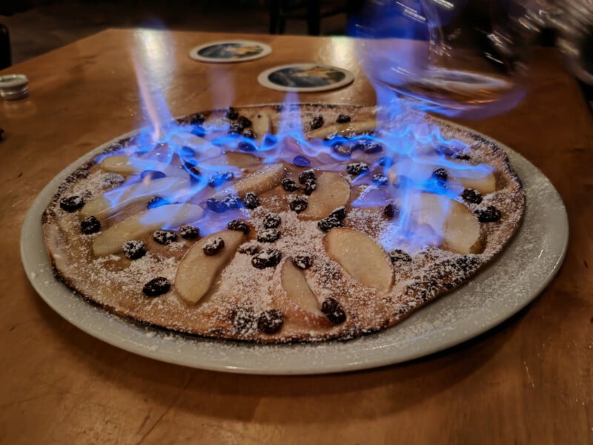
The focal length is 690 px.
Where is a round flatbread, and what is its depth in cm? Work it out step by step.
Location: (283, 219)
Edges: (46, 238), (524, 205)
Span in pixels = √((524 - 46)² + (238 - 205)²) = 479 px
Physical span ≈ 31.1 cm
Depth = focal length × physical span / span in pixels = 690 × 31.1 / 479 = 44.8 cm
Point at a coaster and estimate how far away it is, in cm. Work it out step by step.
Location: (305, 77)
Edges: (257, 78), (353, 77)
Span in pixels = √((353 - 257)² + (78 - 77)²) = 96 px
Physical span ≈ 10.2 cm
Depth = focal length × physical span / span in pixels = 690 × 10.2 / 96 = 73.3 cm
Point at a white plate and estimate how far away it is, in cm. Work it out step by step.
Location: (336, 357)
Edges: (58, 312), (551, 279)
Span in pixels = √((551 - 58)² + (312 - 279)²) = 494 px
Physical span ≈ 26.0 cm
Depth = focal length × physical span / span in pixels = 690 × 26.0 / 494 = 36.3 cm
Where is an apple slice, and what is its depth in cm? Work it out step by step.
Location: (144, 226)
Edges: (93, 245), (198, 205)
Span in pixels = √((198 - 93)² + (245 - 205)²) = 112 px
Physical span ≈ 7.3 cm
Depth = focal length × physical span / span in pixels = 690 × 7.3 / 112 = 45.0 cm
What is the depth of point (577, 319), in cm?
37.5
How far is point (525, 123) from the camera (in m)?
0.599
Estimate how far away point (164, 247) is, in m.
0.435
